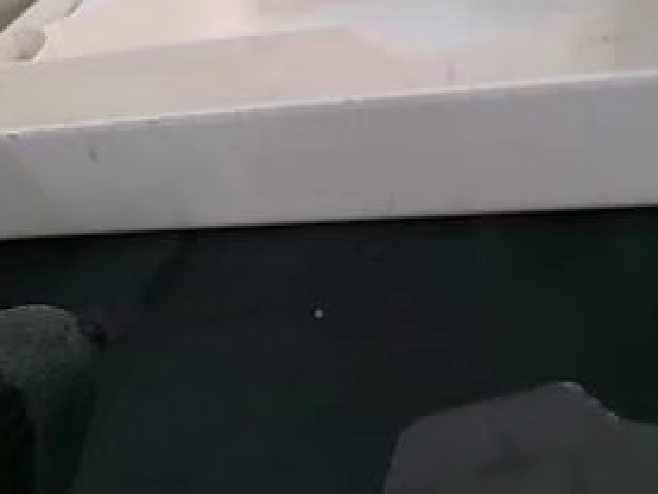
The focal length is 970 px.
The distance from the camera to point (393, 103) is 20.5 cm.
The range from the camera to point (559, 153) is 20.6 cm.
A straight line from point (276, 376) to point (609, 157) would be 8.4 cm long.
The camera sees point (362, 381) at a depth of 19.6 cm.
